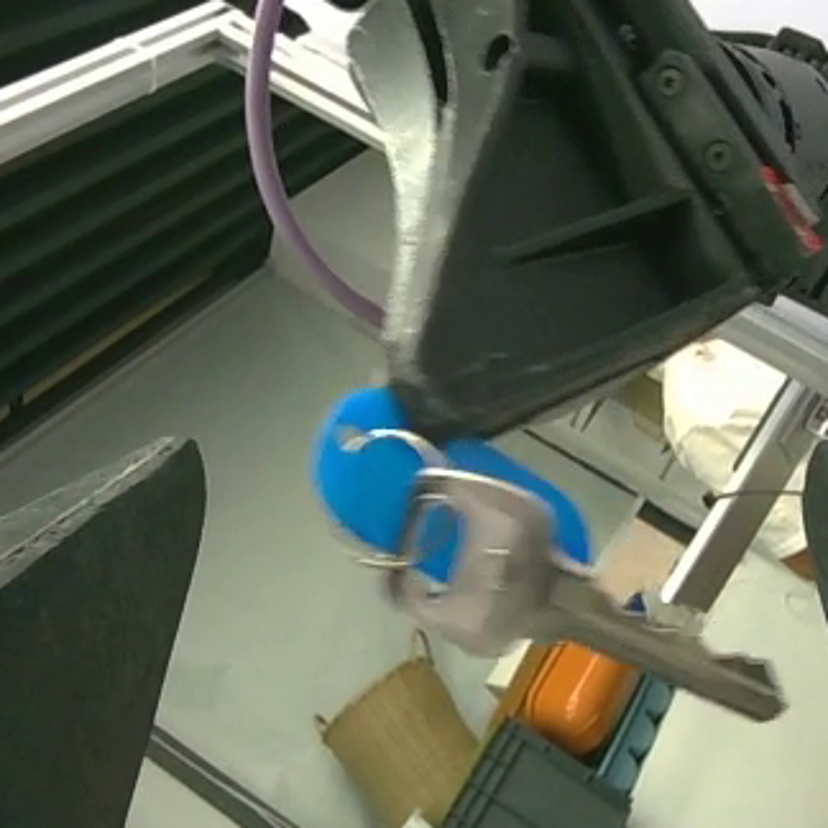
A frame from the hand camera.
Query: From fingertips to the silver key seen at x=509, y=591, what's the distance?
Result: Around 0.021 metres to the silver key seen at x=509, y=591.
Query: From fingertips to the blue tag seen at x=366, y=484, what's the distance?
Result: Around 0.024 metres to the blue tag seen at x=366, y=484.
